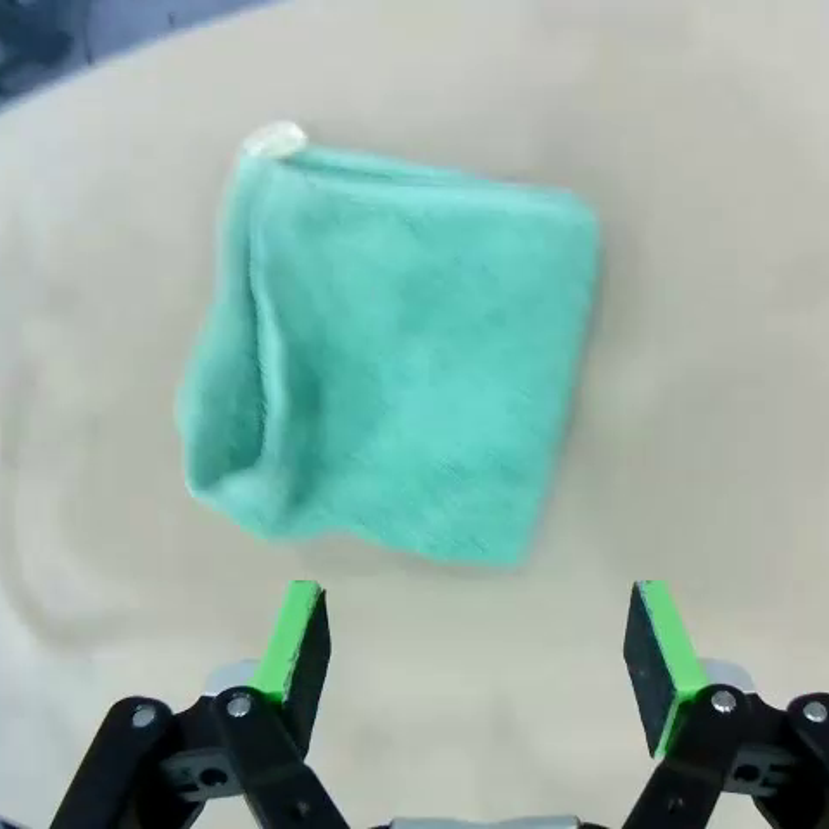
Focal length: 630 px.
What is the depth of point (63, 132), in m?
0.30
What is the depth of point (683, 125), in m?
0.26
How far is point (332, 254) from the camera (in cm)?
27.4
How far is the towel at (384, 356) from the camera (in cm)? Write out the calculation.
Real size ≈ 17.6 cm
Endpoints: (346, 533), (426, 167)
Size in pixels = sqrt((426 - 346)^2 + (533 - 167)^2) = 375 px
Distance = focal length * real size / size in pixels = 630 * 17.6 / 375 = 29.6 cm
